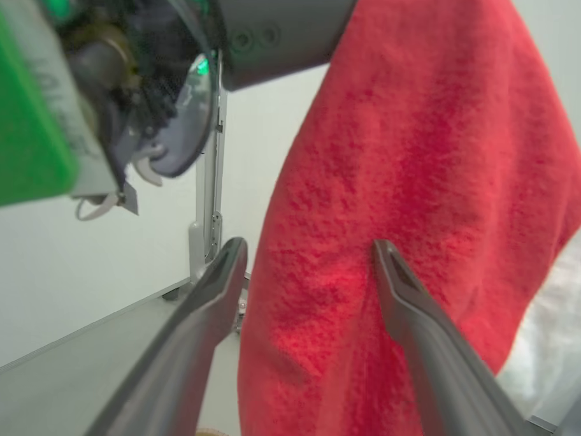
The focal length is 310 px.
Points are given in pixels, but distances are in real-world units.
[request] How far from pixel (447, 203) is pixel (343, 162)?
[reply] approximately 1.4 inches
[request] How far into the scene is pixel (447, 203), counting from the camera?
[reply] approximately 4.0 inches
[request] Is pixel (381, 106) farther from the camera than pixel (141, 387)?
[reply] yes
[request] At what distance from the camera does pixel (194, 389) appear?
[reply] approximately 2.7 inches
[request] What's the depth to pixel (343, 162)?
[reply] approximately 3.9 inches
[request] If you measured straight from pixel (194, 389) to pixel (400, 250) with a ruler, what would you get?
[reply] approximately 3.0 inches
[request] Tell me the distance between the camera and pixel (400, 250).
[reply] approximately 4.3 inches
[request] Find the depth of pixel (452, 247).
[reply] approximately 4.1 inches
